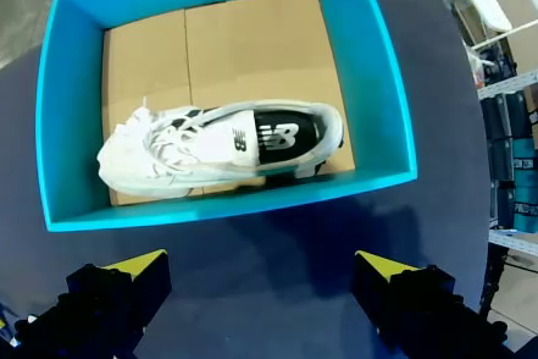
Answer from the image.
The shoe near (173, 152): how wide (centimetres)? Approx. 7.3 cm
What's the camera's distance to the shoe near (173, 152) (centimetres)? Approx. 24.6 cm
